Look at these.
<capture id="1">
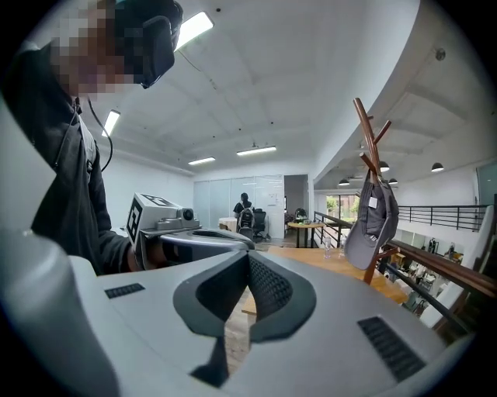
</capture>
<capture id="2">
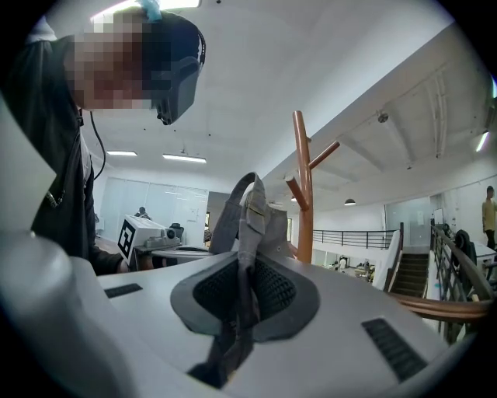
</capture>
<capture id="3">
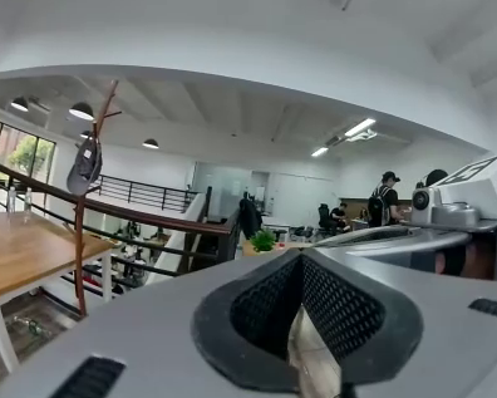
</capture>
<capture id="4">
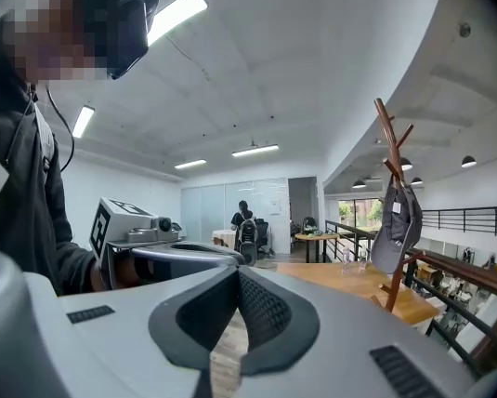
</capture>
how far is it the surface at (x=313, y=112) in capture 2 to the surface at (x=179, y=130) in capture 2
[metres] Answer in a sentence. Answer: The surface at (x=313, y=112) in capture 2 and the surface at (x=179, y=130) in capture 2 sit about 3.30 m from each other.
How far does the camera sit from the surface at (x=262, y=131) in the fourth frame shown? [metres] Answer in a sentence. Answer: The surface at (x=262, y=131) in the fourth frame shown lies at roughly 3.68 m from the camera.
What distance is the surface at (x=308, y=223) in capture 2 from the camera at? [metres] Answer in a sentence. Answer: The image puts the surface at (x=308, y=223) in capture 2 at a depth of 0.23 m.
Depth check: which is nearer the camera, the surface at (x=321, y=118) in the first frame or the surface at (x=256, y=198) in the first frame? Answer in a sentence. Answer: Depth-wise, of the surface at (x=321, y=118) in the first frame and the surface at (x=256, y=198) in the first frame, the nearer is the surface at (x=321, y=118) in the first frame.
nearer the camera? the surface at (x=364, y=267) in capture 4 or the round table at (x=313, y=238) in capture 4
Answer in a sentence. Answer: Of the surface at (x=364, y=267) in capture 4 and the round table at (x=313, y=238) in capture 4, the one in front from the camera's view is the surface at (x=364, y=267) in capture 4.
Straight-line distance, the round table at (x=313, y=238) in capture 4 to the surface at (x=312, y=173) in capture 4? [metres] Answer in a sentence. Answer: A straight line from the round table at (x=313, y=238) in capture 4 to the surface at (x=312, y=173) in capture 4 would be 2.15 m long.
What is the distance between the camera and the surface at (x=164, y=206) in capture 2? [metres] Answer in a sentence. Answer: Seen from the camera, the surface at (x=164, y=206) in capture 2 lies at a depth of 3.34 m.
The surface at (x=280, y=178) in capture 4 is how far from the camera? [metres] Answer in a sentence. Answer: Relative to the camera, the surface at (x=280, y=178) in capture 4 sits at a depth of 4.22 m.
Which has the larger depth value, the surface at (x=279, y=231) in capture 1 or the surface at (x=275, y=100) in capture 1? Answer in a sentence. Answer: Of the surface at (x=279, y=231) in capture 1 and the surface at (x=275, y=100) in capture 1, the one with the larger depth is the surface at (x=279, y=231) in capture 1.
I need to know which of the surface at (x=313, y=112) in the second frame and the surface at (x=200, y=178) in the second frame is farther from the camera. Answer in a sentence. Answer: Of the two, the surface at (x=313, y=112) in the second frame and the surface at (x=200, y=178) in the second frame, the farther is the surface at (x=200, y=178) in the second frame.
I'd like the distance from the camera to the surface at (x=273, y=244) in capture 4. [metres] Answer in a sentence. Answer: In camera coordinates, the surface at (x=273, y=244) in capture 4 has a depth of 4.12 m.
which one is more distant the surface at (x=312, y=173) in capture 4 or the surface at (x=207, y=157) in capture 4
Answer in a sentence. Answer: In terms of distance to the camera, between the surface at (x=312, y=173) in capture 4 and the surface at (x=207, y=157) in capture 4 the larger belongs to the surface at (x=207, y=157) in capture 4.
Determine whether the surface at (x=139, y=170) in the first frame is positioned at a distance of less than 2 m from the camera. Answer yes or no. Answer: no
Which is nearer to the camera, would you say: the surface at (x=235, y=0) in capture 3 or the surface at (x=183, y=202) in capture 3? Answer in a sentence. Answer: Looking at the surface at (x=235, y=0) in capture 3 and the surface at (x=183, y=202) in capture 3, what sits nearer the lens is the surface at (x=235, y=0) in capture 3.
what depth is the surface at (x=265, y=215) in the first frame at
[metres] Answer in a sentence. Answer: Looking through the camera, the surface at (x=265, y=215) in the first frame is about 3.92 m away.
